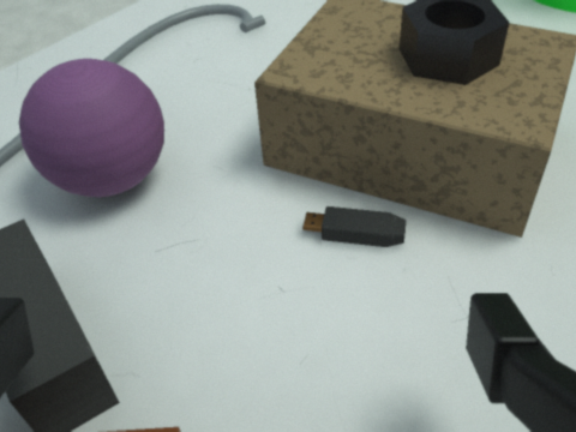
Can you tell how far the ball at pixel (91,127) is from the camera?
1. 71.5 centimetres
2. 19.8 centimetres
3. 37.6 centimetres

2. 19.8 centimetres

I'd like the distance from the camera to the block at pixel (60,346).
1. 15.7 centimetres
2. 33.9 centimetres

1. 15.7 centimetres

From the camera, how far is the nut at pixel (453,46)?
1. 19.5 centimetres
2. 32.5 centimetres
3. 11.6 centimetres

1. 19.5 centimetres

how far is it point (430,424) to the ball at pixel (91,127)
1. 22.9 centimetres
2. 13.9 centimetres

2. 13.9 centimetres

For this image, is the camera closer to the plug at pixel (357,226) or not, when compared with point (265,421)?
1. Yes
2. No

2. No

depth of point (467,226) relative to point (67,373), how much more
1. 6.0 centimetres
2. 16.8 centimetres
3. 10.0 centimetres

1. 6.0 centimetres

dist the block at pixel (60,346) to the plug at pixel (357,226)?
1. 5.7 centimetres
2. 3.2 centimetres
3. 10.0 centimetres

3. 10.0 centimetres

